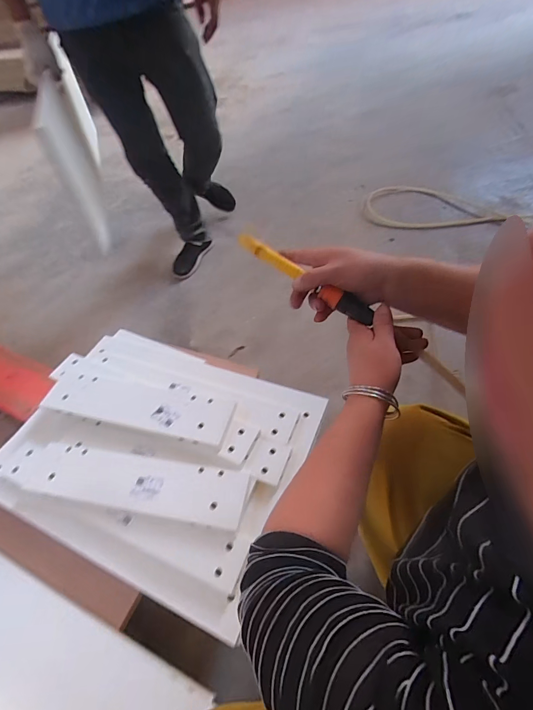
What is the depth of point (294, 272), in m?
0.43
